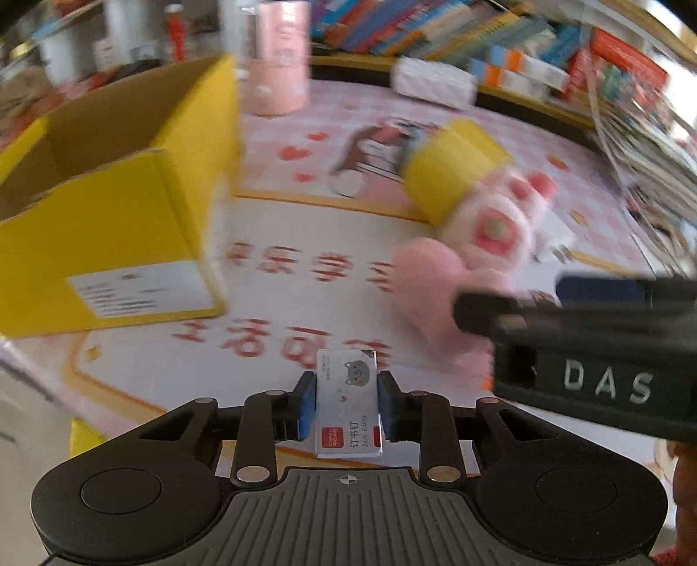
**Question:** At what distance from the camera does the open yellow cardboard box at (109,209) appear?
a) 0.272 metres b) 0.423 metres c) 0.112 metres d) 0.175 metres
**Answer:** c)

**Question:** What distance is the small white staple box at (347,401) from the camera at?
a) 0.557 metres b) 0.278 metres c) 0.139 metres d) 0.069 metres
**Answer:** c)

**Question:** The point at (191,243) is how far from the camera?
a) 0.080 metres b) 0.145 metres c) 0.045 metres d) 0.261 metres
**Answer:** b)

